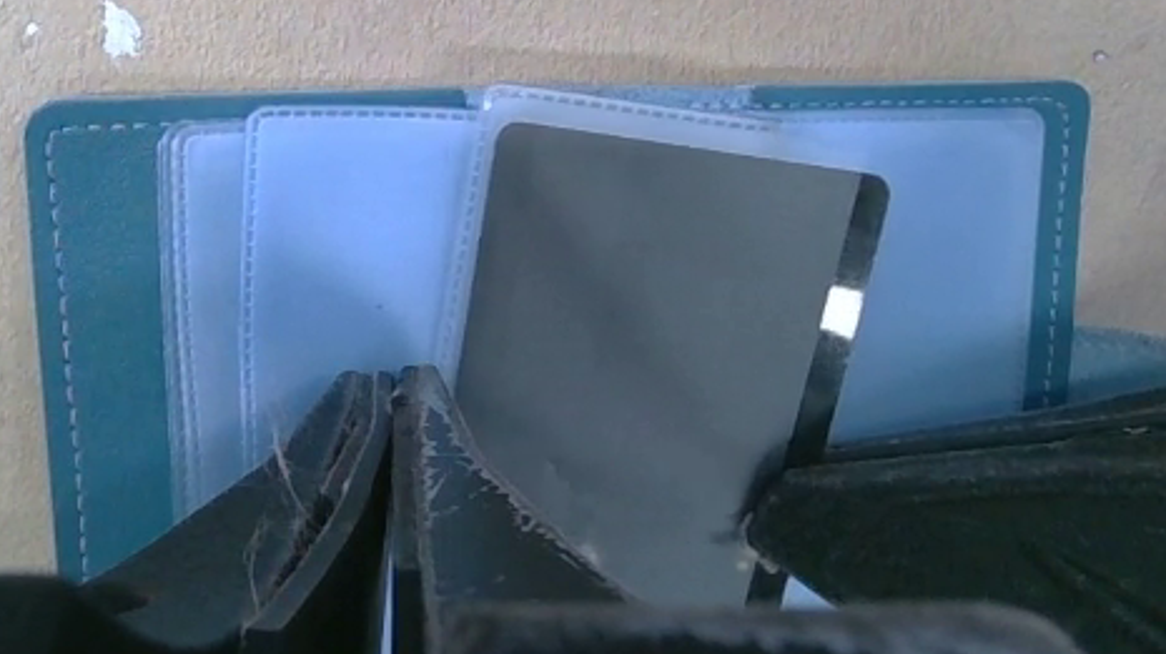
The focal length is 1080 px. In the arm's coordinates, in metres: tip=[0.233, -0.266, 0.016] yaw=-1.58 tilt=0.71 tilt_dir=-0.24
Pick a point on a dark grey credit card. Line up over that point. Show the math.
Dark grey credit card: at (675, 256)
Spot straight below the gripper: (379, 373)
Error right in the image ≈ 0.042 m
Error up in the image ≈ 0.017 m
Image right, in the arm's axes = (cos(yaw), sin(yaw)) = (cos(-1.58), sin(-1.58)) = (-0.009, -1.000)
Image up, in the arm's axes = (-sin(yaw), cos(yaw)) = (1.000, -0.009)
Move = error right · image right + error up · image up = 0.042 · (-0.009, -1.000) + 0.017 · (1.000, -0.009) = (0.017, -0.042) m
Target = tip + move = (0.233, -0.266) + (0.017, -0.042) = (0.250, -0.308) m
Length of the move = √(0.017² + (-0.042)²) = 0.045 m
Lined up before the move (within 0.02 m)? 0.045 ≥ 0.02, so no
